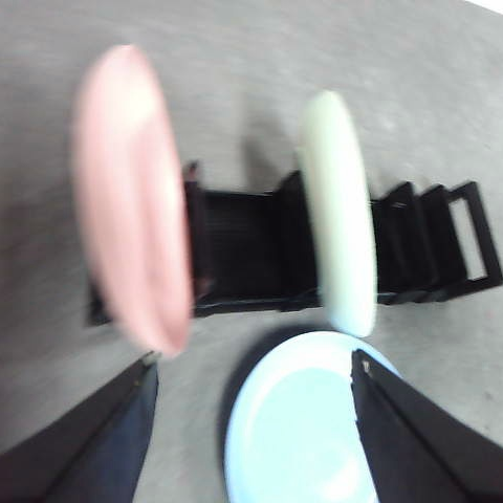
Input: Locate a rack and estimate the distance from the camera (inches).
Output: <238, 246>, 17.5 inches
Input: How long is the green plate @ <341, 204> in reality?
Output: 7.2 inches
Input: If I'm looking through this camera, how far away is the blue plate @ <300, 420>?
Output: 16.5 inches
